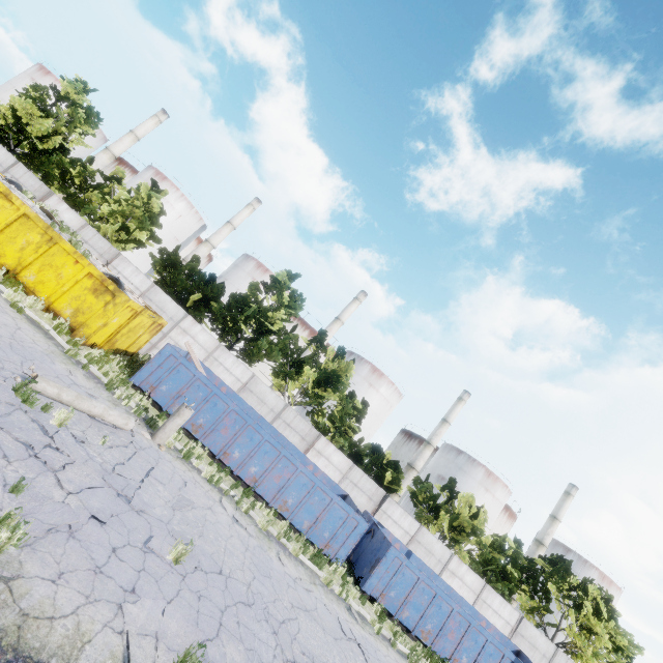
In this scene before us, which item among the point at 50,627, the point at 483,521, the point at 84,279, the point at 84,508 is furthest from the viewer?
the point at 483,521

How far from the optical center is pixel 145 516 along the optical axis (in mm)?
7250

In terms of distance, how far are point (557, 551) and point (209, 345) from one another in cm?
7003

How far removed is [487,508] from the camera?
2068 inches

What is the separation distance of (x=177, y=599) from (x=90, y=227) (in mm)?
23129

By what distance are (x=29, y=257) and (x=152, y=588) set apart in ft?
47.3

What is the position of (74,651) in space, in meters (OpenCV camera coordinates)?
(-3.09, 3.84, 3.98)

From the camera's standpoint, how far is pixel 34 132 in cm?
2309

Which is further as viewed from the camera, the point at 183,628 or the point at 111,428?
the point at 111,428

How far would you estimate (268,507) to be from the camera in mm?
13977

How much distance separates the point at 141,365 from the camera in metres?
16.2

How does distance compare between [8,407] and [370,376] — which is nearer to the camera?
[8,407]

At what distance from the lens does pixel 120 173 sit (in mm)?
26609

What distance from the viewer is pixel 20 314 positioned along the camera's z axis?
37.3ft

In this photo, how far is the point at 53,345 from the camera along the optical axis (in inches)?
447

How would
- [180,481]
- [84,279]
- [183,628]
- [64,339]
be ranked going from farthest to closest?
[84,279] > [64,339] > [180,481] > [183,628]

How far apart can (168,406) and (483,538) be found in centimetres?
2435

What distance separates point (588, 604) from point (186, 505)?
3165 centimetres

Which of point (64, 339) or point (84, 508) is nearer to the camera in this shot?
point (84, 508)

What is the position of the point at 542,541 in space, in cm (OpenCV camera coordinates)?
(3424, 3407, 5384)

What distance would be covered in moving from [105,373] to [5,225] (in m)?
7.87

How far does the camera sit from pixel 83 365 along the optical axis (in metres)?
11.5

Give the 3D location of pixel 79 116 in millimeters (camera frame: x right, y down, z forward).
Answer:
(-19285, -16434, 25344)
